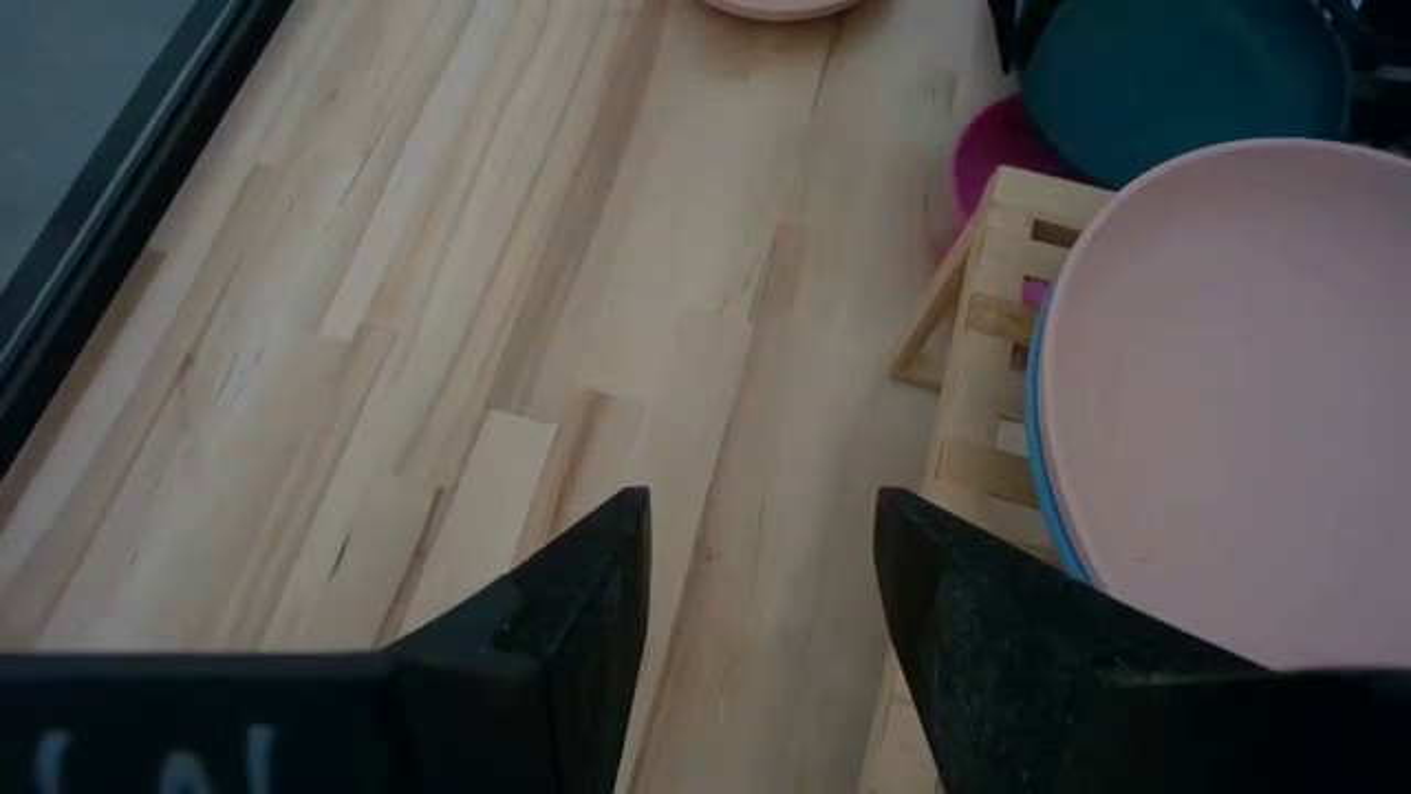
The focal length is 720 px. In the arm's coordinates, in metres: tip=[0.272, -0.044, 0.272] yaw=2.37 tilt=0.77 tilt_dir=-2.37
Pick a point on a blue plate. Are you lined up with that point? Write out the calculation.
Blue plate: at (1061, 539)
Spot straight below the gripper: (719, 663)
Offset right in the image ≈ 0.084 m
Offset up in the image ≈ 0.017 m
Image right, in the arm's axes = (cos(yaw), sin(yaw)) = (cos(2.37), sin(2.37)) = (-0.717, 0.697)
Image up, in the arm's axes = (-sin(yaw), cos(yaw)) = (-0.697, -0.717)
Move = offset right × image right + offset up × image up = 0.084 × (-0.717, 0.697) + 0.017 × (-0.697, -0.717) = (-0.072, 0.046) m
New position = tip + move = (0.272, -0.044) + (-0.072, 0.046) = (0.200, 0.002) m
Distance to move = √((-0.072)² + 0.046²) = 0.085 m
Lined up (within 0.02 m)? 0.085 ≥ 0.02, so no
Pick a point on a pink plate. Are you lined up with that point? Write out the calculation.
Pink plate: at (1226, 373)
Spot straight below the gripper: (719, 663)
Offset right in the image ≈ 0.144 m
Offset up in the image ≈ 0.066 m
Image right, in the arm's axes = (cos(yaw), sin(yaw)) = (cos(2.37), sin(2.37)) = (-0.717, 0.697)
Image up, in the arm's axes = (-sin(yaw), cos(yaw)) = (-0.697, -0.717)
Move = offset right × image right + offset up × image up = 0.144 × (-0.717, 0.697) + 0.066 × (-0.697, -0.717) = (-0.149, 0.053) m
New position = tip + move = (0.272, -0.044) + (-0.149, 0.053) = (0.123, 0.009) m
Distance to move = √((-0.149)² + 0.053²) = 0.158 m
Lined up (within 0.02 m)? 0.158 ≥ 0.02, so no
